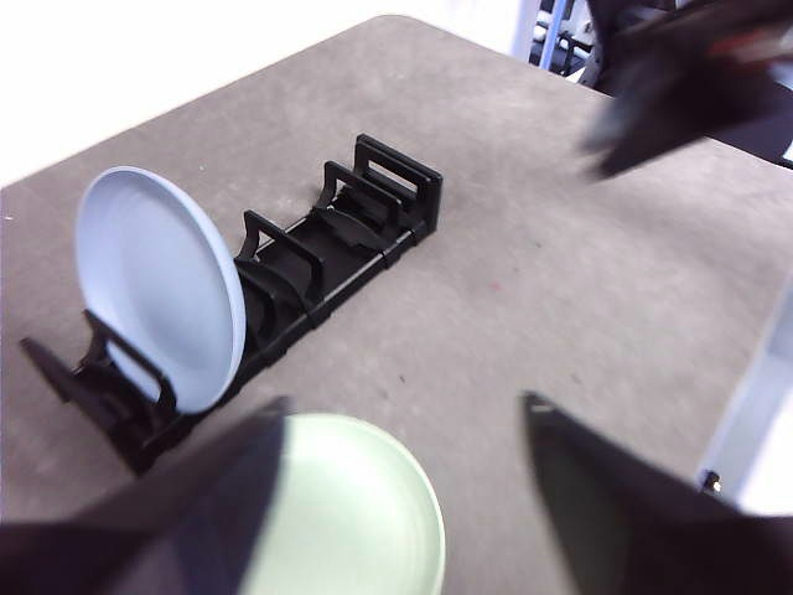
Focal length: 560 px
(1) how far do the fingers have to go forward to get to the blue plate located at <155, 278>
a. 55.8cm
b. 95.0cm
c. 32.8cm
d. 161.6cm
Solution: c. 32.8cm
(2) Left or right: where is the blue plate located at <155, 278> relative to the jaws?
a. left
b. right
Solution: a. left
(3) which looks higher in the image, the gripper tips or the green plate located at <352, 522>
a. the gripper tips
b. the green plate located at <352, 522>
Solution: a. the gripper tips
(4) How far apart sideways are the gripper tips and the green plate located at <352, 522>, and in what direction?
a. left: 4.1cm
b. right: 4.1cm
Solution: a. left: 4.1cm
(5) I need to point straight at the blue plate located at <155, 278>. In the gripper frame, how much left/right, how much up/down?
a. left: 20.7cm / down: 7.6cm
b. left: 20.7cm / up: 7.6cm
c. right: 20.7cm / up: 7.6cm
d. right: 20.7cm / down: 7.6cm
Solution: a. left: 20.7cm / down: 7.6cm
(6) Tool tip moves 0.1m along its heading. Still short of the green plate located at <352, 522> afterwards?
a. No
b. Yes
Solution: b. Yes
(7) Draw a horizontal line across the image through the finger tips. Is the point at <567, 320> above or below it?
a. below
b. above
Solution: b. above
